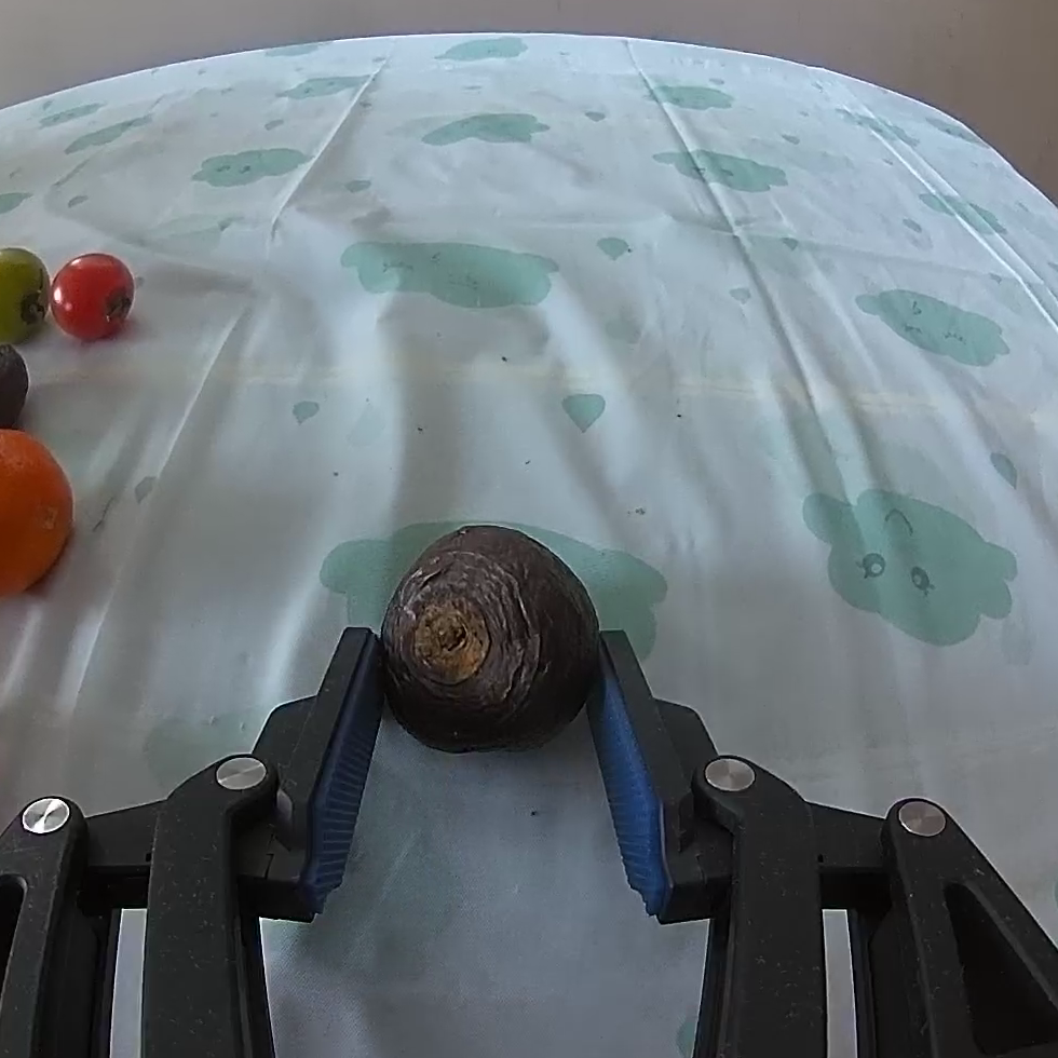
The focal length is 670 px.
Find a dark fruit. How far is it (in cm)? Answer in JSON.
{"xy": [487, 623], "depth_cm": 10.6}
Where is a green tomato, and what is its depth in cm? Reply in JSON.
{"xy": [7, 282], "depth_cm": 18.8}
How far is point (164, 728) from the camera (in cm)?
11.8
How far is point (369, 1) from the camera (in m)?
0.602
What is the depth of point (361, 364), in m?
0.187
